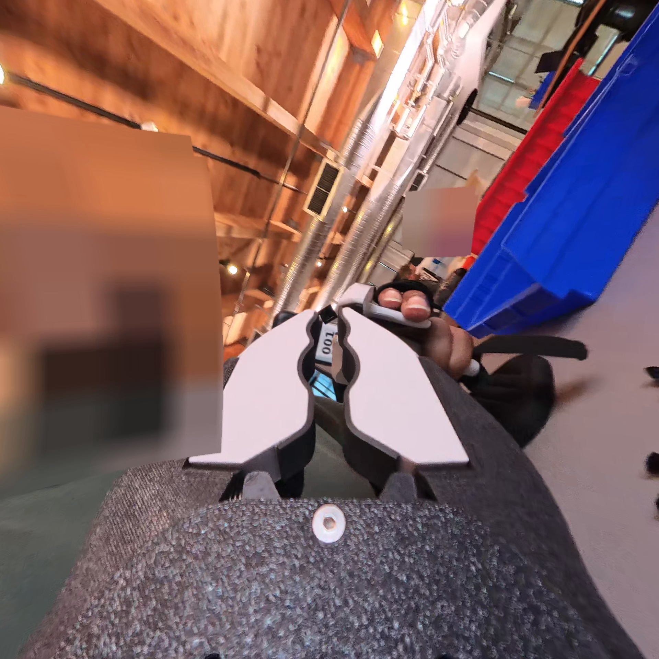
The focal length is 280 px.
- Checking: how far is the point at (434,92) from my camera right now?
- 4.78 m
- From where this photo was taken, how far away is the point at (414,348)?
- 0.21 m
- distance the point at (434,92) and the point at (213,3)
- 4.11 m
